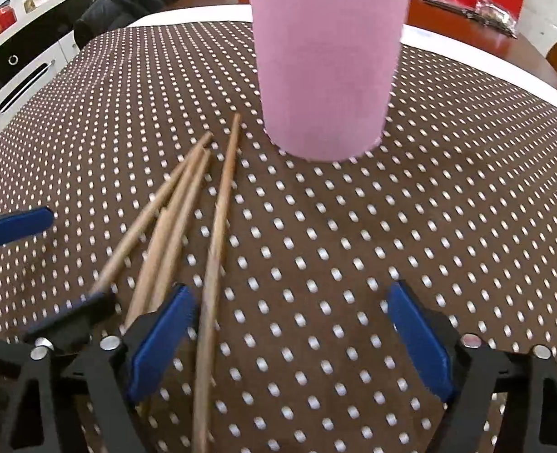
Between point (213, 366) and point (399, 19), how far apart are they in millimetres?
171

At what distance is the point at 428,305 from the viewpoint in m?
0.110

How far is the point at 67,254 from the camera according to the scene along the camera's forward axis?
5.33 inches

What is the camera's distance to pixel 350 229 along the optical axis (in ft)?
0.435

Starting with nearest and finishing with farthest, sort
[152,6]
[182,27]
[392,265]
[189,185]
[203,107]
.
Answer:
[392,265] → [189,185] → [203,107] → [182,27] → [152,6]

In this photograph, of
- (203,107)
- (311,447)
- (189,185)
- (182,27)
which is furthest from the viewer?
(182,27)

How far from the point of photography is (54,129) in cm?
20.3

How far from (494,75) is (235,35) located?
303 millimetres

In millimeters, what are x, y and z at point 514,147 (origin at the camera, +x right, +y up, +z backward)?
(185, 59, -155)

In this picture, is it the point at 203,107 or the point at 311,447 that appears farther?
the point at 203,107

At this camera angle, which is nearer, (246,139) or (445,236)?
(445,236)

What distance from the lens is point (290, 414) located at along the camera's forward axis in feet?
0.306

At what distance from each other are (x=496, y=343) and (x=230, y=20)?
41.9 cm

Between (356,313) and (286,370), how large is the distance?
3.8 cm

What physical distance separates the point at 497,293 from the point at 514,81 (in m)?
0.286

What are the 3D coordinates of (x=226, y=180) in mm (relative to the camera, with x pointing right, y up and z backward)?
(-28, 25, -149)

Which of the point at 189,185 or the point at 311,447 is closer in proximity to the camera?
the point at 311,447

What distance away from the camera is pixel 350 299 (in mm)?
115

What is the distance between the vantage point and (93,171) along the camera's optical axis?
0.167 m

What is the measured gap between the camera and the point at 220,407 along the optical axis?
9.6 cm

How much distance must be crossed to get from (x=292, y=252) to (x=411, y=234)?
0.060 m

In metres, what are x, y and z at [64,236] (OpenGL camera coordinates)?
(-0.138, -0.009, -0.142)

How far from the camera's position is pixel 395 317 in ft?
0.332
